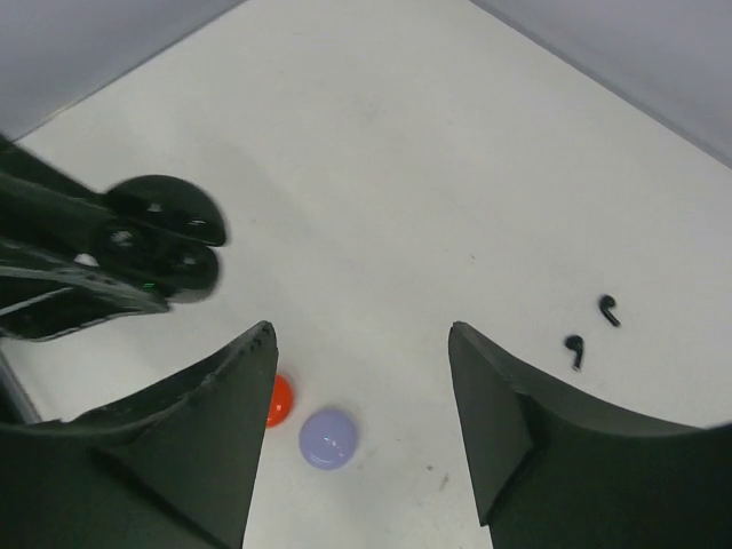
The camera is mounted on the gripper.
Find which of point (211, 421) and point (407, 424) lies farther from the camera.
Looks like point (407, 424).
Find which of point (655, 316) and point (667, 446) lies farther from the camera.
Looks like point (655, 316).
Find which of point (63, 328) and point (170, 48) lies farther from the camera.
Looks like point (170, 48).
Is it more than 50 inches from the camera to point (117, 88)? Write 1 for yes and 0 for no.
0
